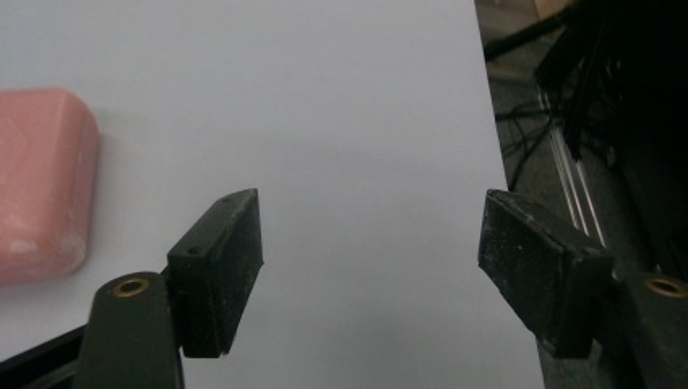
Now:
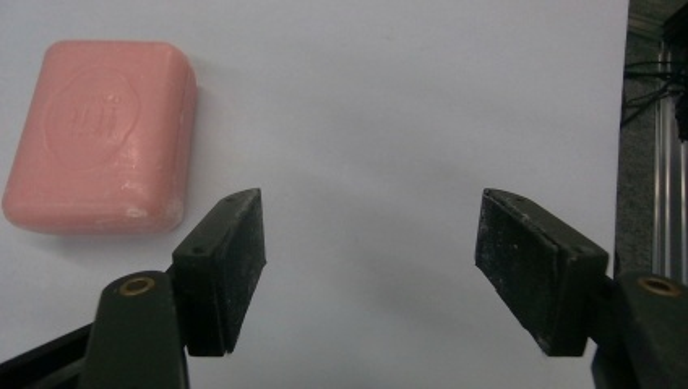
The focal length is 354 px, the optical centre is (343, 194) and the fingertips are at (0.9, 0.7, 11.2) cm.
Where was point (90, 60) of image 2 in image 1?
out of view
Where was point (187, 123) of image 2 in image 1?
[87, 164]
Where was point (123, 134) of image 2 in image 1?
[8, 171]
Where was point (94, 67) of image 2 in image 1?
out of view
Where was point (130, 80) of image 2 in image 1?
[18, 122]
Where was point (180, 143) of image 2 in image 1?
[79, 180]
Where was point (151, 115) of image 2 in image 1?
[42, 151]
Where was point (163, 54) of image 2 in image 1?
[57, 98]
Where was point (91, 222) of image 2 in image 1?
out of view
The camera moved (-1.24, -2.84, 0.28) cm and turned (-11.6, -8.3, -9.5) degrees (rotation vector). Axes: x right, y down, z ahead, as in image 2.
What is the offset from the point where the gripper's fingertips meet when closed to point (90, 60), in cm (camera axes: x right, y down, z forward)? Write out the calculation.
Same point in image 1: out of view, so can't triangulate
Depth ≈ 13.5 cm
Right of the camera ≈ -9.8 cm
Down from the camera ≈ -5.2 cm
Offset = (right, down, depth) - fingertips = (-9.8, -5.2, 13.5) - (0.9, 0.7, 11.2) = (-10.7, -5.9, 2.3) cm
If I closed now, would that point be between the fingertips? no
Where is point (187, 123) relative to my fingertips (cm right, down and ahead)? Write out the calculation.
Same point in image 1: (87, 164)
Lens distortion: small
Without the rotation = (87, 164) rotated by (11.6, 8.3, 9.5) degrees = (162, 59)
Disparity in y = 59 - 123 = -64 px
Pixels from centre = 59 - 194 = -135 px
Depth = (focal length · move down - pixels from centre · move ahead) / disparity = (354 · (-2.84) - (-135) · 0.28) / (-64) = (-1005.36 - (-37.8)) / (-64) = -967.56 / (-64) = 15.1 cm
Right of the camera = (x - centre x) · depth / focal length = (187 - 343) · 15.1 / 354 = -6.7 cm
Down from the camera = (y - centre y) · depth / focal length = (123 - 194) · 15.1 / 354 = -3.0 cm
Offset = (right, down, depth) - fingertips = (-6.7, -3.0, 15.1) - (0.9, 0.7, 11.2) = (-7.6, -3.7, 3.9) cm
If I closed now, would that point be between the fingertips? no
